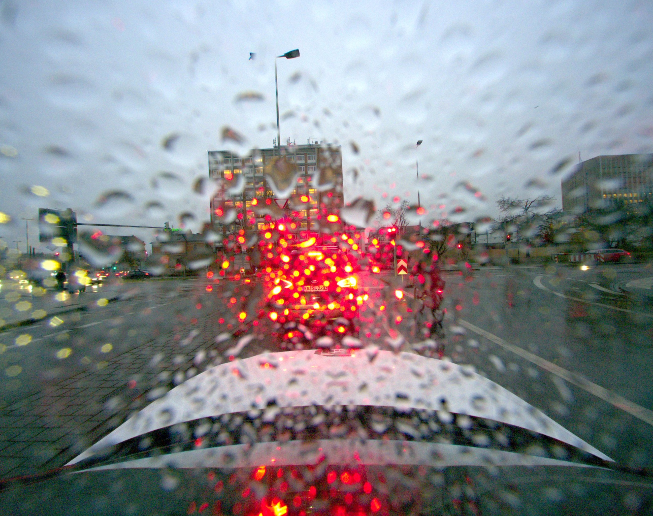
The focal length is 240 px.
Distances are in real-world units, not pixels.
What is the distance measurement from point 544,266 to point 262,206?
2471 cm

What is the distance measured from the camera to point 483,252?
177 feet

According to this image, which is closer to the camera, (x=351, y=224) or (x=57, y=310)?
(x=57, y=310)

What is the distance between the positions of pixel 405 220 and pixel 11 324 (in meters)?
16.7

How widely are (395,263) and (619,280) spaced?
31.2 ft

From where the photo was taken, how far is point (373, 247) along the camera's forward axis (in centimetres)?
1280

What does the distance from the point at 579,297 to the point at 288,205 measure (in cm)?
1206

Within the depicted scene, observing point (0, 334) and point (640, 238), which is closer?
point (0, 334)

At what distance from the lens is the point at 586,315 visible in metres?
5.92

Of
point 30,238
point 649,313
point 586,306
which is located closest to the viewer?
point 649,313

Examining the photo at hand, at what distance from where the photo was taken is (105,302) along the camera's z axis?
37.2 feet

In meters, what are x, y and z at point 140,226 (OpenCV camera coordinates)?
(-17.83, -2.76, 22.89)

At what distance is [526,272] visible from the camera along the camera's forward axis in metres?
15.8

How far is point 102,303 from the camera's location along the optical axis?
434 inches

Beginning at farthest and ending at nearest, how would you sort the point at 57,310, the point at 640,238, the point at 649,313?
the point at 640,238
the point at 57,310
the point at 649,313

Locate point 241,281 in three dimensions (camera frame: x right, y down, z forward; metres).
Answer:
(-10.58, 2.91, 28.76)

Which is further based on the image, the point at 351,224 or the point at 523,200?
the point at 523,200

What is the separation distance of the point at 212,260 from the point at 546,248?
81087 mm

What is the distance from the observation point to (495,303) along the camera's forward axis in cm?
764

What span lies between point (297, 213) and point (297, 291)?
863 centimetres

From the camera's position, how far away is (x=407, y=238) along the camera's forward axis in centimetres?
1238

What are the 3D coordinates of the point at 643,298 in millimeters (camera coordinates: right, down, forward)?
(9859, 1323, 7719)

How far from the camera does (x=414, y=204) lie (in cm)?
1508
